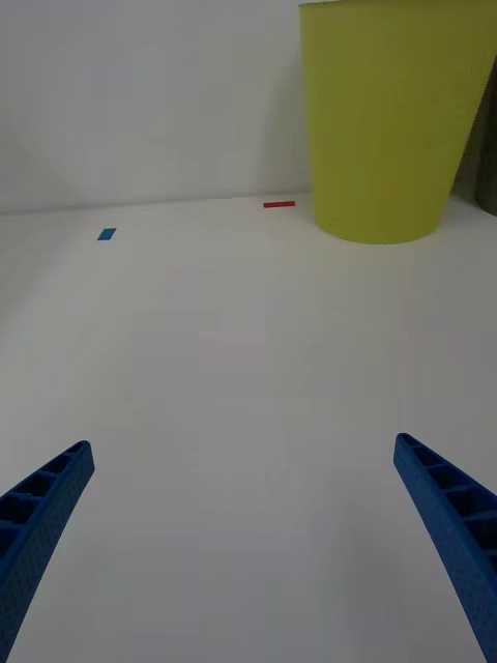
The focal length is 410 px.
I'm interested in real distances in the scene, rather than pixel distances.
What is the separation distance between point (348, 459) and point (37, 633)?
0.17 meters

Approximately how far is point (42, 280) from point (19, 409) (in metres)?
0.21

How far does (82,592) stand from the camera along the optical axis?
19.1cm

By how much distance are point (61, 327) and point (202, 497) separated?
23.6 cm

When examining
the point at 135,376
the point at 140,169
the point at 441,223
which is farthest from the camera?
the point at 140,169

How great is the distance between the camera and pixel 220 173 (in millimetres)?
603

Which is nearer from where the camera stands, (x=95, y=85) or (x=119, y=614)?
(x=119, y=614)

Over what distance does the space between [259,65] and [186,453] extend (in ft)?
1.62

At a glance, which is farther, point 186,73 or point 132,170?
point 132,170

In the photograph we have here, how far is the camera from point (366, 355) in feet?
1.04

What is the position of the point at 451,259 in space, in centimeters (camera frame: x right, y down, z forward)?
(21.9, -7.9, 43.3)

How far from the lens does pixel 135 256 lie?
0.49 meters

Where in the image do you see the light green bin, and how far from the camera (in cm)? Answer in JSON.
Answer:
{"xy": [388, 123], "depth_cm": 38.4}

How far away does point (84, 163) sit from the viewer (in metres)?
0.60

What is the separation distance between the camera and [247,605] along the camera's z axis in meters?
0.18

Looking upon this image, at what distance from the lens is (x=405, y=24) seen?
1.075 ft

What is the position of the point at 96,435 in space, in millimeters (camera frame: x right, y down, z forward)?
(-100, 68, 270)

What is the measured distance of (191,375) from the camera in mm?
315
